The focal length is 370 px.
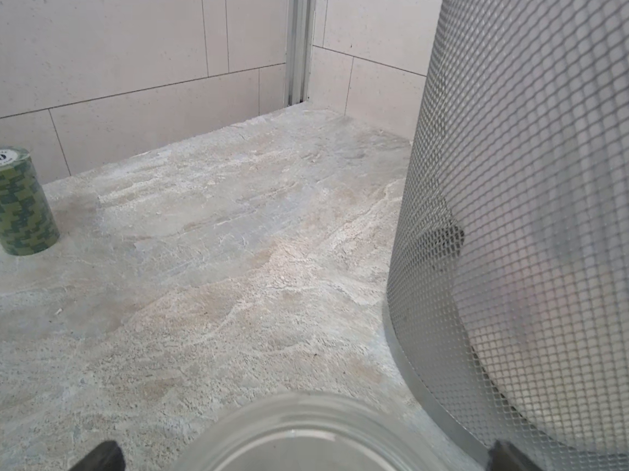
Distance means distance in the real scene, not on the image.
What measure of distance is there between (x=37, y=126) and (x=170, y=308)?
0.986 feet

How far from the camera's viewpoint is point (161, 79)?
0.495 m

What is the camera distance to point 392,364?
0.240 metres

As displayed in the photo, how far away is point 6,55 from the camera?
0.363 metres

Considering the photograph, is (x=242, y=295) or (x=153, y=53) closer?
(x=242, y=295)

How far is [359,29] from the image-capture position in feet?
1.832

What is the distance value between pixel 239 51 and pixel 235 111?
8.4cm

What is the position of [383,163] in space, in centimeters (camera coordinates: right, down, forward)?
(8.4, -8.2, 46.7)

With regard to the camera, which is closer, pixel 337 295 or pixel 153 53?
pixel 337 295

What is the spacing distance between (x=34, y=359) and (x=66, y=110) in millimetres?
313

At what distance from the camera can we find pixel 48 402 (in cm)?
19.9

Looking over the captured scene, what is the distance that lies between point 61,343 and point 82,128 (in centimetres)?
30.7

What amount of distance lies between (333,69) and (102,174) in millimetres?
385

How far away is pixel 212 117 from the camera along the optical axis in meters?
0.578

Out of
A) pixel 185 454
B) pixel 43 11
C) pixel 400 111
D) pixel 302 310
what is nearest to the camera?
pixel 185 454

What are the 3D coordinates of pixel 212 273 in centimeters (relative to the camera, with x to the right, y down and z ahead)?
(-8.2, 2.9, 29.2)

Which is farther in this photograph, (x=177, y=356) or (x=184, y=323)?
(x=184, y=323)

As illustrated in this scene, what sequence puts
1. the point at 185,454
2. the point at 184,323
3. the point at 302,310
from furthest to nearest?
1. the point at 302,310
2. the point at 184,323
3. the point at 185,454

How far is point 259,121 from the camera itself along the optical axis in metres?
0.546

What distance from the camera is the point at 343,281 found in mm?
298

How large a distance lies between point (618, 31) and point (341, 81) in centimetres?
54.4

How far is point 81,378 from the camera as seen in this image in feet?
0.694

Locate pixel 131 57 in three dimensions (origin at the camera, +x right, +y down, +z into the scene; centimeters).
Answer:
(-22.9, -20.6, 45.6)
